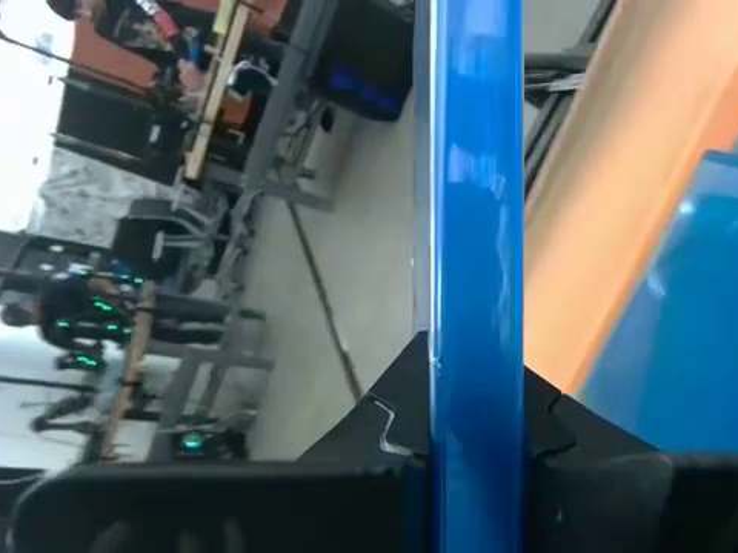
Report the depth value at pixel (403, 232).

7 ft

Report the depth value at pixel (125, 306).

12 ft

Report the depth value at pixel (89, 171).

12 ft

